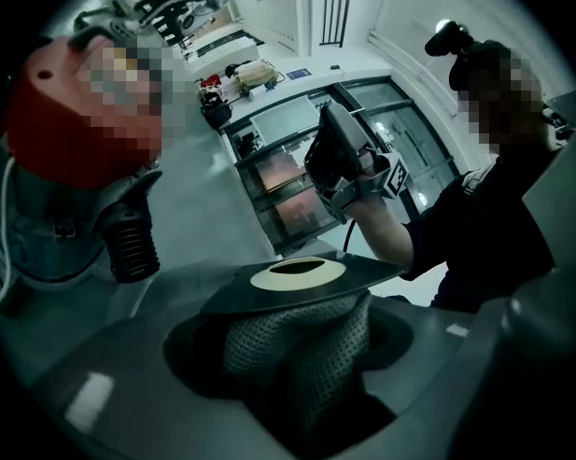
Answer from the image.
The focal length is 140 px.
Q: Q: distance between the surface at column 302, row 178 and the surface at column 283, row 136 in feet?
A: 2.9 ft.
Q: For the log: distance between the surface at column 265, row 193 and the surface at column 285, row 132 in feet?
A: 3.9 ft.
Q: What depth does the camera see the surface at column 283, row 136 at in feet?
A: 7.1 ft.
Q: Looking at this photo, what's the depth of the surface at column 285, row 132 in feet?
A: 7.1 ft.
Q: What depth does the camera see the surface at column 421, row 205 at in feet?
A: 6.1 ft.
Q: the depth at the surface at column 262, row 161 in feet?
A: 7.1 ft.
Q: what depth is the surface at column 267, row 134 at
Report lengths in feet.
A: 7.2 ft.
